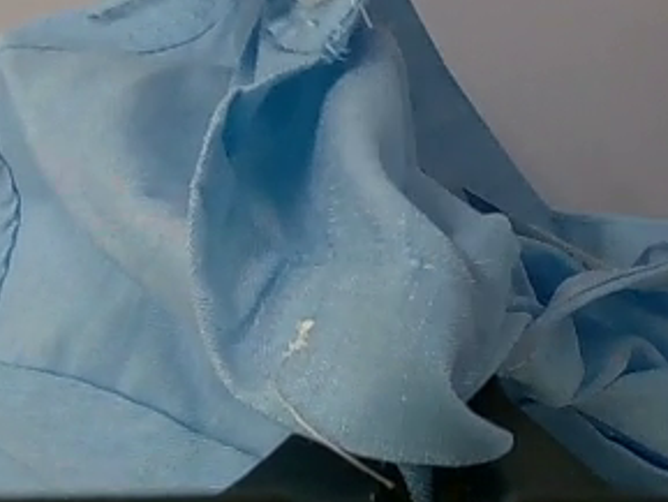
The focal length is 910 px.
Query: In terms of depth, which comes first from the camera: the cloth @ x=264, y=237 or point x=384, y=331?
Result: point x=384, y=331
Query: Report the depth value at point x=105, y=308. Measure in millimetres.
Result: 146
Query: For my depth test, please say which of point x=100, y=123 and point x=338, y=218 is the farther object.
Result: point x=100, y=123
